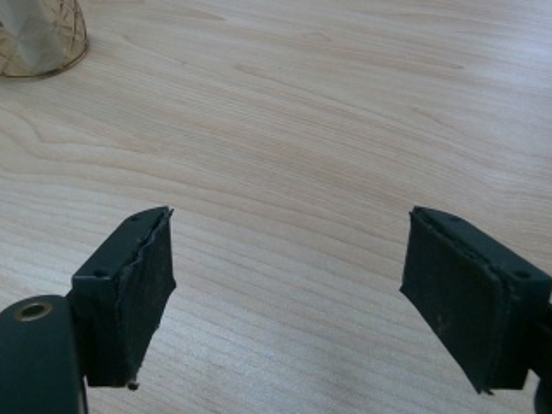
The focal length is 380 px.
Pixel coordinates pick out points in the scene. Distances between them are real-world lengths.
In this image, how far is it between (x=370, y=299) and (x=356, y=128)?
104mm

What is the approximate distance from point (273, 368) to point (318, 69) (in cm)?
19.0

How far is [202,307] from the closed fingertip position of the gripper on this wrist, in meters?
0.06

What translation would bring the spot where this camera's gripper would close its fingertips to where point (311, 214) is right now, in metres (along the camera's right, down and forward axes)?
(0.014, -0.003, 0.068)

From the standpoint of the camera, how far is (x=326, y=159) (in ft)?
0.66

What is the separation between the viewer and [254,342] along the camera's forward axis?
144mm

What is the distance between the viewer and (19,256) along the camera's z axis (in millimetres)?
160

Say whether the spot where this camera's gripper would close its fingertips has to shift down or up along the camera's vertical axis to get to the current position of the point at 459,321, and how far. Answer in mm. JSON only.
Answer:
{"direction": "down", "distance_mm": 18}

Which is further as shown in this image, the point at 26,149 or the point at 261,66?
the point at 261,66

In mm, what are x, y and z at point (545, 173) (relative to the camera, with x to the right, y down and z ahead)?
(142, -18, 203)

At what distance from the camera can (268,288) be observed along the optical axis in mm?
157

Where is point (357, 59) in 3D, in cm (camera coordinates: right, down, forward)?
(5.6, -10.1, 26.0)

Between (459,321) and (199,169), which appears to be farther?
(199,169)

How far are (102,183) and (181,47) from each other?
0.13 meters

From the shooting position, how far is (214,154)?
0.20m

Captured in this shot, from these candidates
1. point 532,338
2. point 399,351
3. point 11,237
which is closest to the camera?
point 532,338

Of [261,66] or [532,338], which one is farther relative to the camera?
[261,66]

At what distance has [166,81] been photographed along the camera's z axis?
0.780 feet

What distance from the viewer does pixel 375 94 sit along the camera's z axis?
238 mm

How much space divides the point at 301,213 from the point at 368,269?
41 millimetres

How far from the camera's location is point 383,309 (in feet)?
0.51

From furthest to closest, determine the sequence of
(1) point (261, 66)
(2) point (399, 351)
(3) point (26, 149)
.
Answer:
(1) point (261, 66) → (3) point (26, 149) → (2) point (399, 351)

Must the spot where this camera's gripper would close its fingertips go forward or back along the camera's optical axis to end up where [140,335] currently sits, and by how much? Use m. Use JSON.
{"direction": "back", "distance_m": 0.037}

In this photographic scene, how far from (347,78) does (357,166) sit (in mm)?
77

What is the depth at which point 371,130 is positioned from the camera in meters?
0.22

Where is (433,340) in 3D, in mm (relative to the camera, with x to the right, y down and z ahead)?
(61, 52, 148)

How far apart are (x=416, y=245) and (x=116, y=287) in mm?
72
